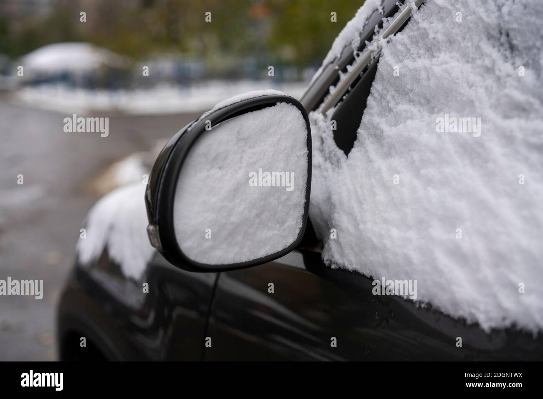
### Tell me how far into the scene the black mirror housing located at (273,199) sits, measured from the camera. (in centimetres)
around 96.4 centimetres

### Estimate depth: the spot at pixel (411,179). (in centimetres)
around 95.3 centimetres

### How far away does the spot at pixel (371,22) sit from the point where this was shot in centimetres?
around 97.7 centimetres

